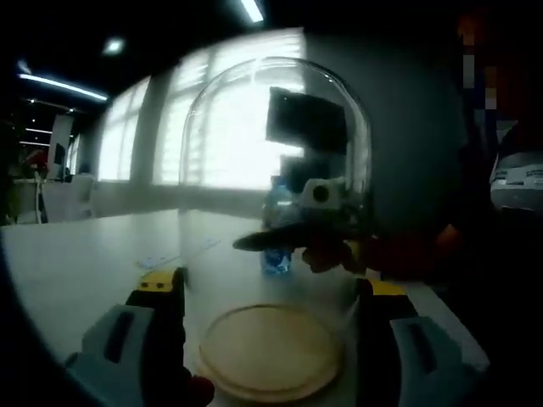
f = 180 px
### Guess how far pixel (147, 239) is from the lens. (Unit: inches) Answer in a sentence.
The range from the camera to pixel (147, 239) is 18.3 inches.

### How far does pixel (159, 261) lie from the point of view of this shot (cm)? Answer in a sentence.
Pixel (159, 261) sits 33.8 centimeters from the camera.

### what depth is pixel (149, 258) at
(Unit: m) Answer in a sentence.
Measured from the camera, pixel (149, 258) is 0.344 meters away.

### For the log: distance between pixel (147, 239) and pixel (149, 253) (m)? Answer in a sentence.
The segment joining pixel (147, 239) and pixel (149, 253) has a length of 0.135 meters.

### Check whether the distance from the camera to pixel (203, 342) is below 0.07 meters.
no

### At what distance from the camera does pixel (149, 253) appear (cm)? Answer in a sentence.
Seen from the camera, pixel (149, 253) lies at a depth of 36.5 centimeters.

